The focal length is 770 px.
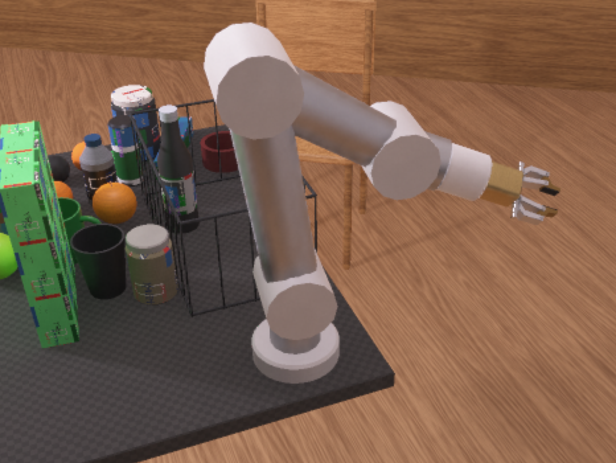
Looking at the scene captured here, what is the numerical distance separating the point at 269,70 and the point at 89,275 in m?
0.550

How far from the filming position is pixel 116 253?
1206 millimetres

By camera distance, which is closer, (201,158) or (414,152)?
(414,152)

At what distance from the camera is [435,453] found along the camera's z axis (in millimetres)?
2085

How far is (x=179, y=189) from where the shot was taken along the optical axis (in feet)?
4.444

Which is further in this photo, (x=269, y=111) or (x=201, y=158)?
(x=201, y=158)

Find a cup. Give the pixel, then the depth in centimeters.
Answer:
(101,265), 120.0 centimeters

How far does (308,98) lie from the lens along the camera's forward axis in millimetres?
896

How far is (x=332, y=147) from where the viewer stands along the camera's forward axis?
3.164 ft

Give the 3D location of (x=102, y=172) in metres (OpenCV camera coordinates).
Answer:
(-0.382, -0.109, 1.442)

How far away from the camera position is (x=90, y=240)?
125.4 cm

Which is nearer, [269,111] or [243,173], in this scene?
[269,111]

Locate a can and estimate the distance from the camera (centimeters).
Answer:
(124, 150), 149.7 centimeters

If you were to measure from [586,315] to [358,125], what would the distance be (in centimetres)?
187.2

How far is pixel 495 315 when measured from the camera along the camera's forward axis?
2566 millimetres

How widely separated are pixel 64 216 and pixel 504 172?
765mm

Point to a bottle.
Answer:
(176, 171)

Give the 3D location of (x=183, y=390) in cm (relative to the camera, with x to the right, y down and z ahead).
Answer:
(-17.6, 22.4, 107.6)

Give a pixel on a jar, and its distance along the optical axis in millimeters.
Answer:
(151, 265), 1185 millimeters

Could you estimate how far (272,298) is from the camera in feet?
3.287

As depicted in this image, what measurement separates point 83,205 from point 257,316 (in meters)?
0.486
